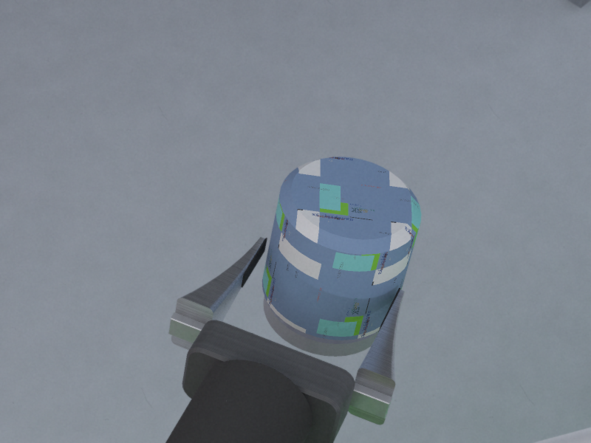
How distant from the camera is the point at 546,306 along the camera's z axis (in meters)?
2.147

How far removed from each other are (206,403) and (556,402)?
1.324 m

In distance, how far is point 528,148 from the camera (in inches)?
91.54

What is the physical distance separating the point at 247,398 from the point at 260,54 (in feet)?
5.535

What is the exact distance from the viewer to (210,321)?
0.849 metres

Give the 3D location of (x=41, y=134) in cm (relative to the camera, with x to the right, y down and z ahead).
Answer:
(-38.4, -13.1, 234.0)

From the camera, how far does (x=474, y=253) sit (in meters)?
2.203

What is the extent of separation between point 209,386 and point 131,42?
170.5cm

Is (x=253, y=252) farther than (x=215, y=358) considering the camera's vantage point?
Yes

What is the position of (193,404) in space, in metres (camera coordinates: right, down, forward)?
(-0.053, 0.095, 0.803)

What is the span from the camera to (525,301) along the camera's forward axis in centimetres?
215.2

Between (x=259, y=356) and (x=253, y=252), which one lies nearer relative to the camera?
(x=259, y=356)

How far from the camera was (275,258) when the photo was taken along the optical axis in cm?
91.2

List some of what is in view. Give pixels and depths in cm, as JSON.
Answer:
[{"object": "jar", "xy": [337, 254], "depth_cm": 87.5}]

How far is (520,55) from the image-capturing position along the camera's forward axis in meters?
2.444

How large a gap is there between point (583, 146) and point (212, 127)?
562mm

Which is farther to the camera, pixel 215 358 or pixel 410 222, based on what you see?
pixel 410 222

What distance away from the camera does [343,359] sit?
2093 mm
